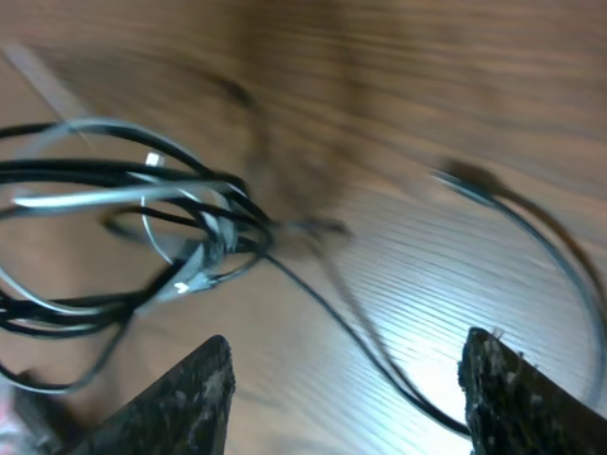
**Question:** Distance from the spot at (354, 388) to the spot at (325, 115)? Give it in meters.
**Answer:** 0.184 m

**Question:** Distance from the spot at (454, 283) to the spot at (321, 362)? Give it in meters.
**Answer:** 0.115 m

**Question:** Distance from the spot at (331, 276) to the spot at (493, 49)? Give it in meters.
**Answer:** 0.166 m

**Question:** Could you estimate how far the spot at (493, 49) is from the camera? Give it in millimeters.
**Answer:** 204 mm

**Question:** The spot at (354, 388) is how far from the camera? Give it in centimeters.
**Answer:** 27.5 cm

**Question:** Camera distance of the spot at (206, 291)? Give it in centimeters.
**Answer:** 35.9 cm

